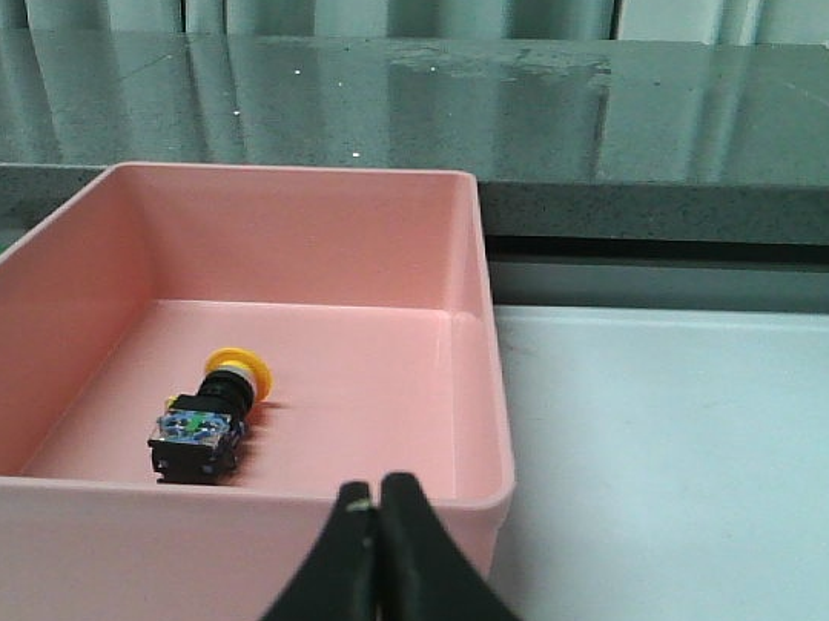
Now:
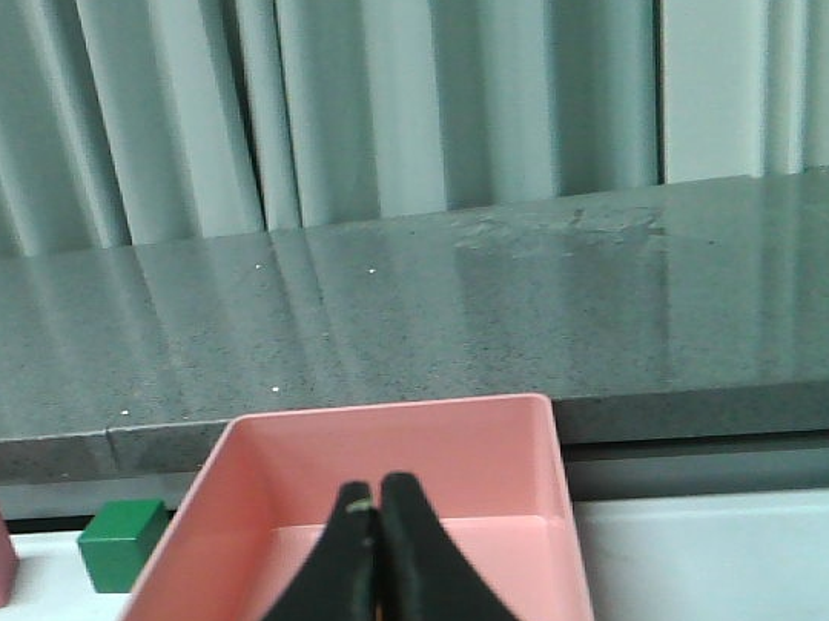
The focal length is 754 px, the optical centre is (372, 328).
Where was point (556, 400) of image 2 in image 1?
[482, 183]
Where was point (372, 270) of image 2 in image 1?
[297, 71]
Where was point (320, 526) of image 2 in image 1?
[207, 301]
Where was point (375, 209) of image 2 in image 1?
[308, 29]
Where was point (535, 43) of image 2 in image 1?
out of view
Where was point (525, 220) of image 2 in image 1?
[468, 52]
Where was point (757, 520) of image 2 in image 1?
[666, 329]
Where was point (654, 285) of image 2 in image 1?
[595, 108]
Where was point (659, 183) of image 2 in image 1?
[611, 39]
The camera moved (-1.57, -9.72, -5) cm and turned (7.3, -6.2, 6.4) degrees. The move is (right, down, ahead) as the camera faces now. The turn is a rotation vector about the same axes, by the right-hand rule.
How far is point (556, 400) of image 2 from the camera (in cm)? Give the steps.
Same point in image 1: (482, 183)
Lens distortion: small
With the camera's turn undone = (482, 183) rotated by (-7.3, 6.2, -6.4) degrees = (553, 263)
Parallax in y = 263 - 400 = -137 px
Pixels from centre = 263 - 328 = -65 px
Depth = (focal length × move down - pixels from centre × move ahead) / parallax = (754 × (-9.72) - (-65) × (-5)) / (-137) = (-7328.88 - 325) / (-137) = -7653.88 / (-137) = 55.9 cm
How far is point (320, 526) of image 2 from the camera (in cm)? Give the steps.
Same point in image 1: (207, 301)
Lens distortion: small
With the camera's turn undone = (207, 301) rotated by (-7.3, 6.2, -6.4) degrees = (294, 411)
Parallax in y = 411 - 526 = -115 px
Pixels from centre = 411 - 328 = 83 px
Depth = (focal length × move down - pixels from centre × move ahead) / parallax = (754 × (-9.72) - 83 × (-5)) / (-115) = (-7328.88 - (-415)) / (-115) = -6913.88 / (-115) = 60.1 cm
